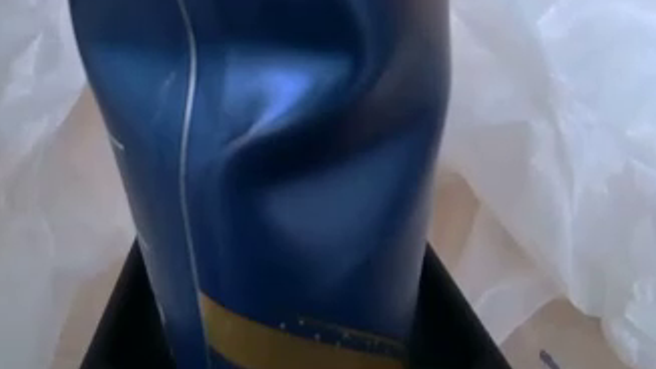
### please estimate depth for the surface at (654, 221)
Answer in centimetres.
I'd say 17.6 centimetres.

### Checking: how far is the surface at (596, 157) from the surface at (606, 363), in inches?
approx 2.4 inches

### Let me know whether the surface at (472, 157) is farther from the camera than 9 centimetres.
yes

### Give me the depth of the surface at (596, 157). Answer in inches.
Estimated at 6.8 inches.

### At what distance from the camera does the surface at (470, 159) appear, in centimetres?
The camera is 18.1 centimetres from the surface at (470, 159).

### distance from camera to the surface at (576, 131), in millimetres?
172 millimetres, roughly.

